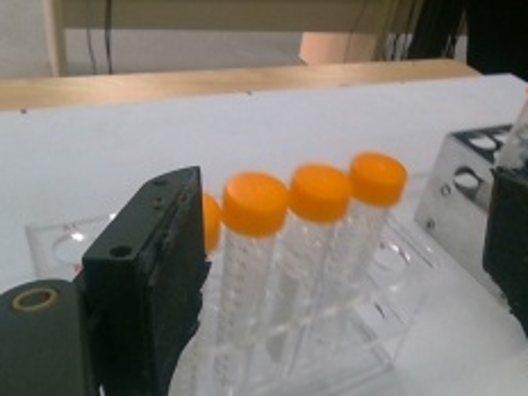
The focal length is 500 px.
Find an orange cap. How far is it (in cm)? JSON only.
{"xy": [253, 194], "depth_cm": 15.1}
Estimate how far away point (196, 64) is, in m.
2.220
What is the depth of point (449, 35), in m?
1.565
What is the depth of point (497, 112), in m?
0.560
